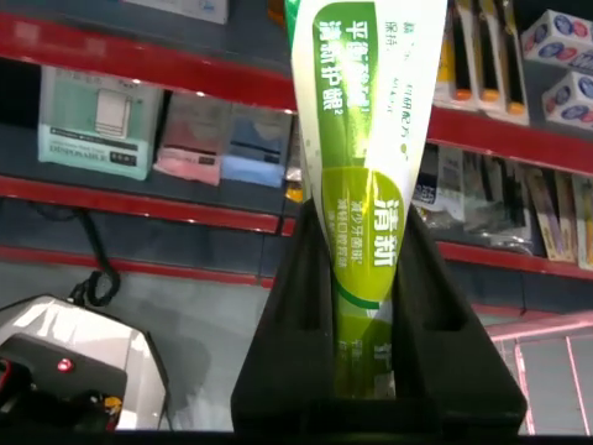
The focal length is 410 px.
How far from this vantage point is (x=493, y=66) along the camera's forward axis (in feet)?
1.447

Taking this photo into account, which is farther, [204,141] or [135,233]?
[135,233]

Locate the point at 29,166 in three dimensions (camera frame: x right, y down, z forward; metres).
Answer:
(-0.469, -0.099, 0.736)

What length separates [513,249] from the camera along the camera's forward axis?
0.863 metres

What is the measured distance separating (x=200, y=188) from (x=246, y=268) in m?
0.423

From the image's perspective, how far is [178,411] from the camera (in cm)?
112.8

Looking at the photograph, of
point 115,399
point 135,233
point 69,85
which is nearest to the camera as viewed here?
point 69,85

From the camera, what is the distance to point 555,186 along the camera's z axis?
0.937 meters

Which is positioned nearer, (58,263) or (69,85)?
(69,85)

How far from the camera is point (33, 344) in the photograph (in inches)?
35.56

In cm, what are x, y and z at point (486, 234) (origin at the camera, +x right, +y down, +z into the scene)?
(39.4, 2.5, 83.8)

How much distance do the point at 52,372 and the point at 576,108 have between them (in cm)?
105.1

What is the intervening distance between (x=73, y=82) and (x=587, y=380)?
5.860ft

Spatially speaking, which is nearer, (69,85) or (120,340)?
(69,85)

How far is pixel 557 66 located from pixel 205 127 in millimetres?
576

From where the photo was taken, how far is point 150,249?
1140 mm

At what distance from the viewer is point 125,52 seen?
382mm

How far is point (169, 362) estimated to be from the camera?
1.153 metres

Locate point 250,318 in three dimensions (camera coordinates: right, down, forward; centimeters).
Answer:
(-14.2, 28.3, 121.1)

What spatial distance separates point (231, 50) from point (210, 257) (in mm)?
825

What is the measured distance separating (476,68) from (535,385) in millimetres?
1348

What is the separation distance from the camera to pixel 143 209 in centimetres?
78.5

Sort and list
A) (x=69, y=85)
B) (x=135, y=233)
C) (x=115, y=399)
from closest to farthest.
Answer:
(x=69, y=85) < (x=115, y=399) < (x=135, y=233)
